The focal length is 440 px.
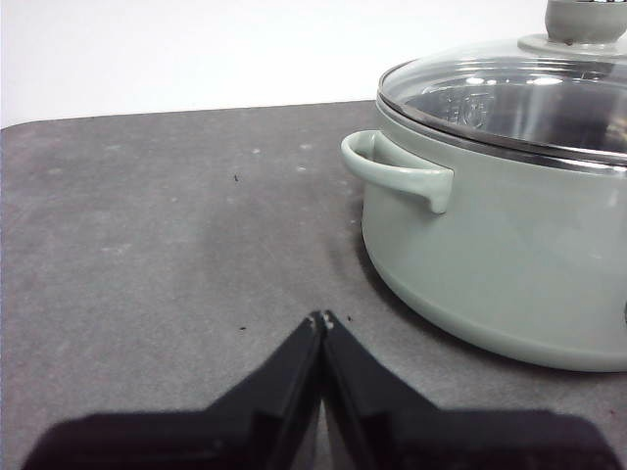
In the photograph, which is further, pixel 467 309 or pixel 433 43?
pixel 433 43

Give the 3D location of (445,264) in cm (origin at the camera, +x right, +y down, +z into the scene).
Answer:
(6.9, 1.6, 24.8)

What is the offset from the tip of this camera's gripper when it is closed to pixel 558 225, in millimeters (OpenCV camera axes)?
(108, -31, 70)

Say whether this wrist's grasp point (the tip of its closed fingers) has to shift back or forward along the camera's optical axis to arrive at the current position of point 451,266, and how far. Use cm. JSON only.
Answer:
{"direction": "forward", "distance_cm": 11.3}

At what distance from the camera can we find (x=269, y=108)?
2.436 feet

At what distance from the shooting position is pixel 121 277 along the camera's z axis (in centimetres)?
35.4

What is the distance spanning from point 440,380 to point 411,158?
0.429ft

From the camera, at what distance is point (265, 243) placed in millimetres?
392

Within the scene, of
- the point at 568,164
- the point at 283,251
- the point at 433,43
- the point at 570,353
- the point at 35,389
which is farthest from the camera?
the point at 433,43

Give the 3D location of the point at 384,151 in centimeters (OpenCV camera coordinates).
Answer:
(3.8, -5.0, 26.4)

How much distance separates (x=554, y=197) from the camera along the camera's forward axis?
0.20 m

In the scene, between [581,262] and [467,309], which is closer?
[581,262]

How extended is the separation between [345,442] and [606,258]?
0.17 metres

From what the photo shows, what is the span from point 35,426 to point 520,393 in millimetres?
269

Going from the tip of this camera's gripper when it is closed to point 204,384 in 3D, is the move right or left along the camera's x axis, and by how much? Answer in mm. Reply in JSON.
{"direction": "left", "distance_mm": 69}

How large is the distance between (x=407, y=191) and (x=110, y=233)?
0.982 ft

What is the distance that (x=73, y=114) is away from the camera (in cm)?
70.3

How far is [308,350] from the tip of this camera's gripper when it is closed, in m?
0.03

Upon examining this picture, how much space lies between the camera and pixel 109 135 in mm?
643

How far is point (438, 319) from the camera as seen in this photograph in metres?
0.27

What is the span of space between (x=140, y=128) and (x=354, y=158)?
0.53 m

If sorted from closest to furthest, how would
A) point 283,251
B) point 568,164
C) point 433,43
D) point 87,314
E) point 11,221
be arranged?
point 568,164, point 87,314, point 283,251, point 11,221, point 433,43

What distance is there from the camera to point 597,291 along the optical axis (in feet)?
0.69

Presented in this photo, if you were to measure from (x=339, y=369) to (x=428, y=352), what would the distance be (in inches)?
7.97

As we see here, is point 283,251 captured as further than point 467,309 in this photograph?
Yes

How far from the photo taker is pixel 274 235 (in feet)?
1.32

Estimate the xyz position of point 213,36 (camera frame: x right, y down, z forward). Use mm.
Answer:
(-165, -305, 685)
